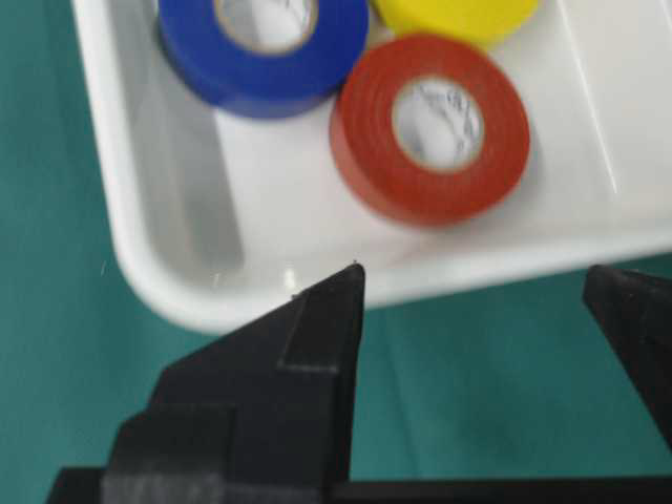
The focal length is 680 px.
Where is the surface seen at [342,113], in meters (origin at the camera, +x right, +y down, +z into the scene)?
(0.004, -0.054, 0.247)

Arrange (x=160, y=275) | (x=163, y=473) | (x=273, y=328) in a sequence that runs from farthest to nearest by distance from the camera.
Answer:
(x=160, y=275) → (x=273, y=328) → (x=163, y=473)

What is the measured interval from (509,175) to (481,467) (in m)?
0.111

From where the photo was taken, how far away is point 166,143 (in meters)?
0.244

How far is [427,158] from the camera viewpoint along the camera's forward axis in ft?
0.844

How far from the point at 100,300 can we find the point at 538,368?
0.167 m

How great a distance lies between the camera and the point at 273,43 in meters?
0.260

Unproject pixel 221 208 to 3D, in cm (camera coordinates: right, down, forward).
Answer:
(-4.0, -2.0, 24.9)

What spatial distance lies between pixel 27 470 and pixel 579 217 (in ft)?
0.751

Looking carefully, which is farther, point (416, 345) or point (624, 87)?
point (624, 87)

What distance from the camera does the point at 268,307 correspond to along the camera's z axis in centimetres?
20.7

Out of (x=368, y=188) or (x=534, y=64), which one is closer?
(x=368, y=188)

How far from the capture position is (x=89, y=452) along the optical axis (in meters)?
0.224

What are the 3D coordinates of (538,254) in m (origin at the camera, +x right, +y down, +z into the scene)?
(0.071, -0.003, 0.235)

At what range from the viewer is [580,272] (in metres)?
0.283

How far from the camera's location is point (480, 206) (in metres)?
0.255

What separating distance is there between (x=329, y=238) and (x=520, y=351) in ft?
0.288

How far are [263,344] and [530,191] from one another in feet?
0.662

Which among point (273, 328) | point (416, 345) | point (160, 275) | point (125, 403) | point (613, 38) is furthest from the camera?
point (613, 38)

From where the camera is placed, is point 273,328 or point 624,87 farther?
point 624,87

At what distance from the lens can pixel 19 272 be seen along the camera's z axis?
0.230m

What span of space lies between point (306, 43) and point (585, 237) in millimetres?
122

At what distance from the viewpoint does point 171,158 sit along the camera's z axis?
244mm
